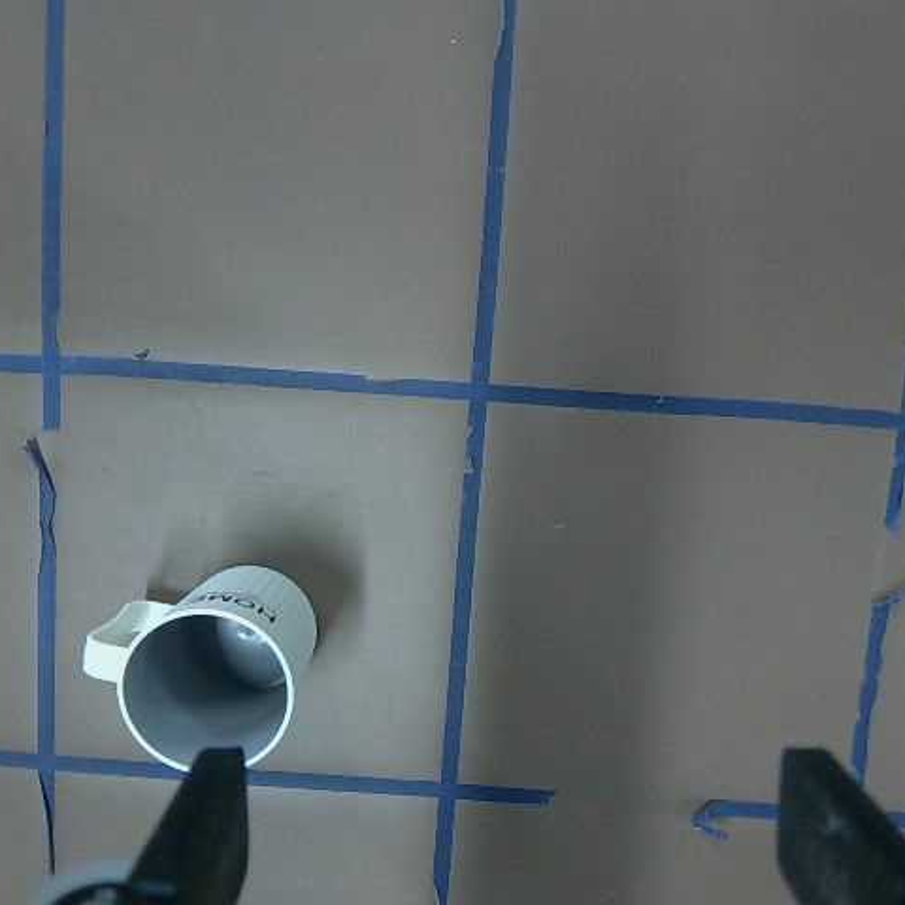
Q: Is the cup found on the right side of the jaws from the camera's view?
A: No.
